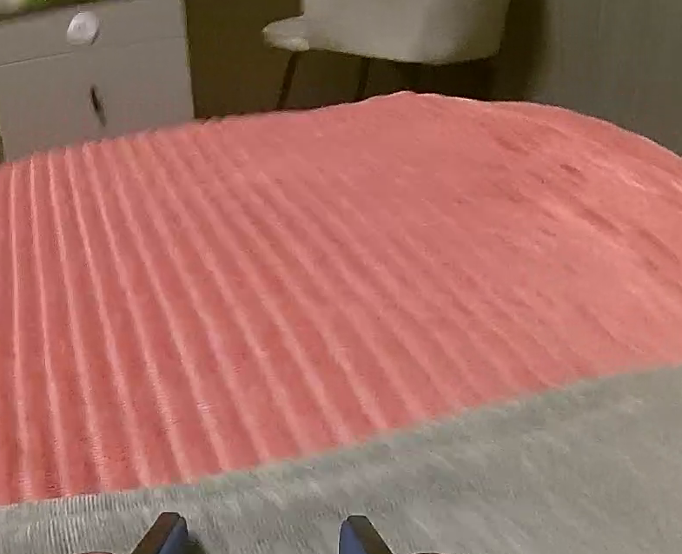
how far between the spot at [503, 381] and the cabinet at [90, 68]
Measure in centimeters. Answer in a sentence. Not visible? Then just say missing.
The spot at [503, 381] and the cabinet at [90, 68] sit about 126.6cm from each other.
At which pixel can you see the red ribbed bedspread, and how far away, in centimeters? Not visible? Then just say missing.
[212, 276], 24.4cm
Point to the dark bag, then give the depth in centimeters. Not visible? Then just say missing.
missing
